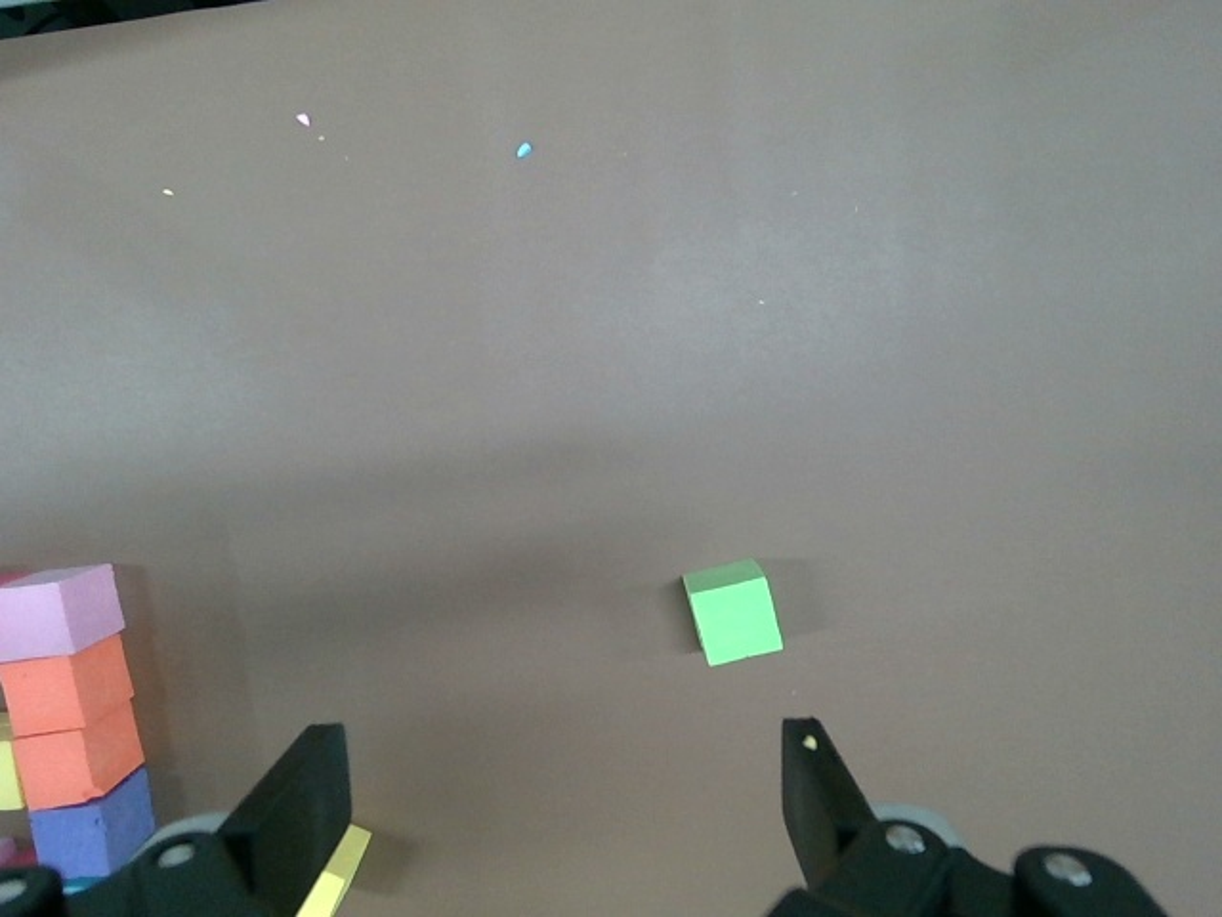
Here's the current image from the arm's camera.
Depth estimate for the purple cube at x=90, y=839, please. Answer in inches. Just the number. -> 23.5
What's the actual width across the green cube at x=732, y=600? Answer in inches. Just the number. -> 2.3
